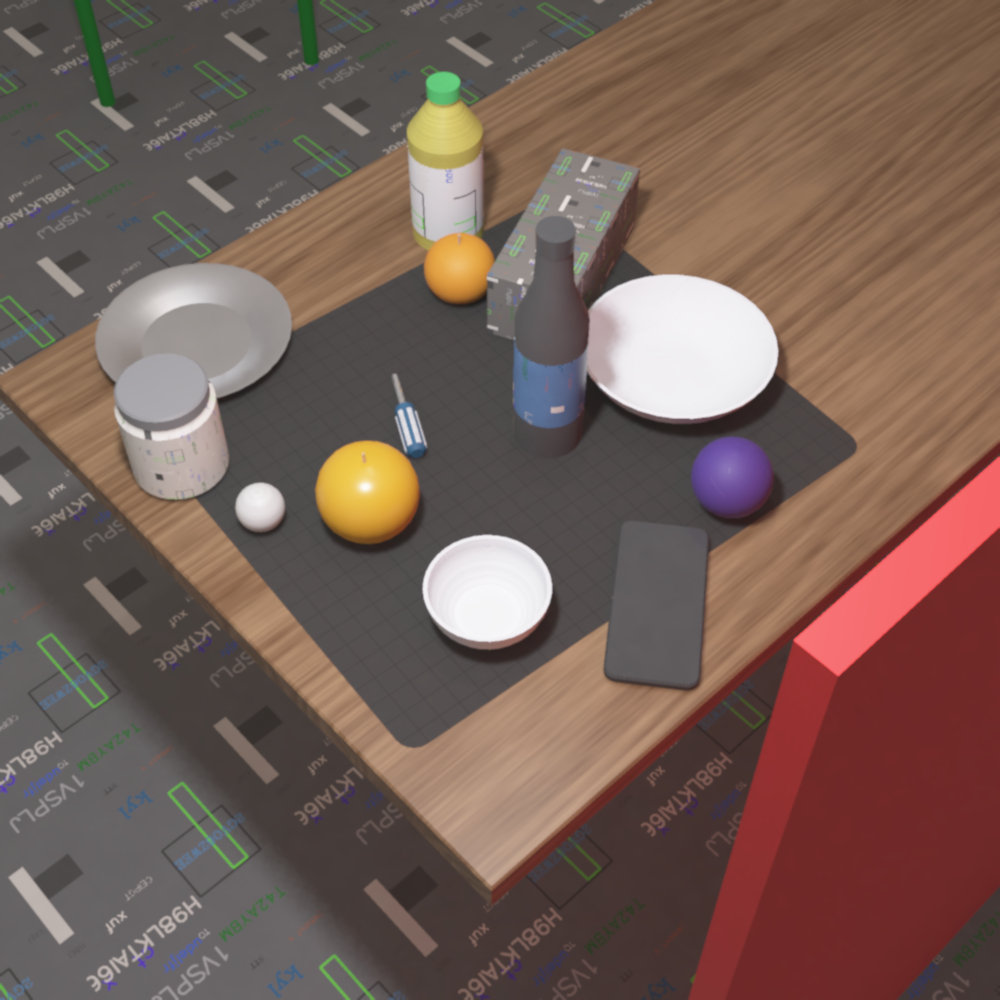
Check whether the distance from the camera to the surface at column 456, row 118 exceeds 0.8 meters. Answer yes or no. Yes.
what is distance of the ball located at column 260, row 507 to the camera 1.2 meters.
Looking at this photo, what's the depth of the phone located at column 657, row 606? 1.1 meters.
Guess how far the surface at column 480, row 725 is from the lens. 1.1 meters.
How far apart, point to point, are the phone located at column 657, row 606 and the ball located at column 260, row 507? 0.3 meters.
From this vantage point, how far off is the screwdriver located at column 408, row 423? 1.3 meters.
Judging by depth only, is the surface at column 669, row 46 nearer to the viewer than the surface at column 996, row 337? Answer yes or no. No.
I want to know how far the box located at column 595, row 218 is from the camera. 1.3 meters.
